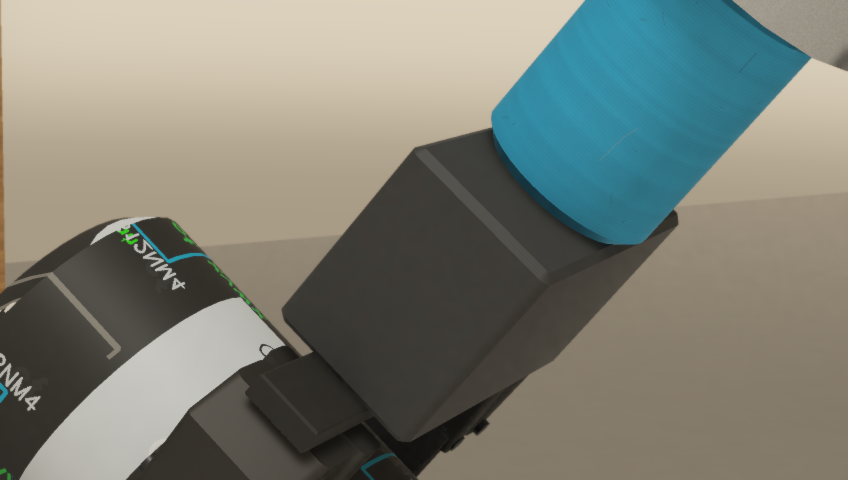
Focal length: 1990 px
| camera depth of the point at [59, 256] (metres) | 0.4 |
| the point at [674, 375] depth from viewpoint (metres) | 3.8 |
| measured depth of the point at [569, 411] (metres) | 3.5 |
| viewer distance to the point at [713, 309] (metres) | 4.3 |
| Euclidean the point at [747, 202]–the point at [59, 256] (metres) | 5.1 |
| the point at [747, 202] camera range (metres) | 5.5 |
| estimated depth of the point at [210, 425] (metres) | 0.4 |
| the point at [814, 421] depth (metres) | 3.5 |
